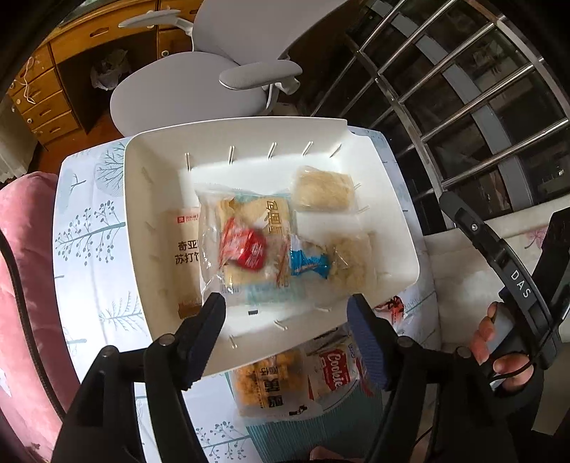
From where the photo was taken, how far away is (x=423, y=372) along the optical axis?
5.7 cm

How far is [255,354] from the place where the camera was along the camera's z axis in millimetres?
181

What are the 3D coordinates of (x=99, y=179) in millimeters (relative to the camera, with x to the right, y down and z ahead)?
(-268, -90, 226)

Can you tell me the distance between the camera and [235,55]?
0.520 metres

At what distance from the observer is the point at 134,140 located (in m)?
0.172

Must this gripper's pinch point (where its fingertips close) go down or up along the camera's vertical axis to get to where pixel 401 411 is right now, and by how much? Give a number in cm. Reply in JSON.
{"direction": "down", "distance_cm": 1.7}

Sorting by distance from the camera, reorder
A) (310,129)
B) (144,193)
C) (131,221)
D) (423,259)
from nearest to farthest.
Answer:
(131,221)
(144,193)
(310,129)
(423,259)

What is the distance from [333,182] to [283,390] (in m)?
0.286

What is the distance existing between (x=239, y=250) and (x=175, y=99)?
578 millimetres

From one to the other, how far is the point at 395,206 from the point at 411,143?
0.283m

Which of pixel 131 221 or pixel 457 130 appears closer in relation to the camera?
pixel 131 221

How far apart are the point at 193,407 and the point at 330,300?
0.240 m

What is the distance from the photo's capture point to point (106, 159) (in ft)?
0.768

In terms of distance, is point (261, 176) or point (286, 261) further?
point (261, 176)

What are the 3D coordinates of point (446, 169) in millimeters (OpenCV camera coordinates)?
(359, -160, 371)

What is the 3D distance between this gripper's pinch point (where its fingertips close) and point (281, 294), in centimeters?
12.8

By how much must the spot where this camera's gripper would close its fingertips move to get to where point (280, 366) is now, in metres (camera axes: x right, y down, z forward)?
(-0.003, 0.103, 0.085)

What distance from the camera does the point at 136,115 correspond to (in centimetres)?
44.8

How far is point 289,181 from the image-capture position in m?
0.319

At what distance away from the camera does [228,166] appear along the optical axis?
291mm

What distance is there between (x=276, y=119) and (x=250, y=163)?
0.285 ft

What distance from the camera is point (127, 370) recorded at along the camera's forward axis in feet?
0.180

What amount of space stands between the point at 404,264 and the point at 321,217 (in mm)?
142

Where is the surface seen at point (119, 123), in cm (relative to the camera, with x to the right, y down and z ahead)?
(-47.2, -34.1, 43.1)

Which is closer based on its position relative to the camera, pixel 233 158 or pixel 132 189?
pixel 132 189

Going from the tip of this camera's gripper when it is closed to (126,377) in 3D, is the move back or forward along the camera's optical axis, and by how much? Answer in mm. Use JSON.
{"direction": "back", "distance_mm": 77}

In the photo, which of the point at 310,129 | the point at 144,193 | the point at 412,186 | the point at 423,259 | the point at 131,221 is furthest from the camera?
the point at 412,186
